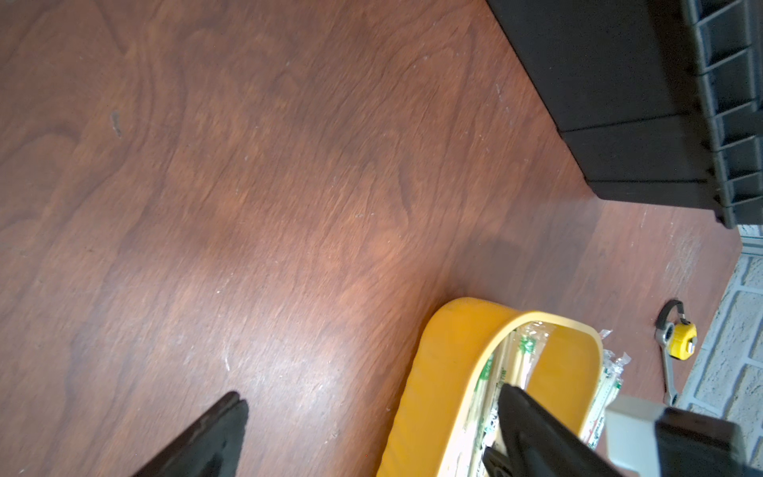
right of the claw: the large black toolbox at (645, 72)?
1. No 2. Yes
2

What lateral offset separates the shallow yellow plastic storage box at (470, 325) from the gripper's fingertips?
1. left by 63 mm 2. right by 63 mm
2

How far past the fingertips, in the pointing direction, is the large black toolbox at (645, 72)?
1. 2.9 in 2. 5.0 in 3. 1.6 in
2

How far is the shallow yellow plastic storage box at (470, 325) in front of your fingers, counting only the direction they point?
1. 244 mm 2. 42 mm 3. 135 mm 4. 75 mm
4

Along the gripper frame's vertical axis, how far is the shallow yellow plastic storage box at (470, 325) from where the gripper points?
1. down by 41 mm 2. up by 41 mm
1

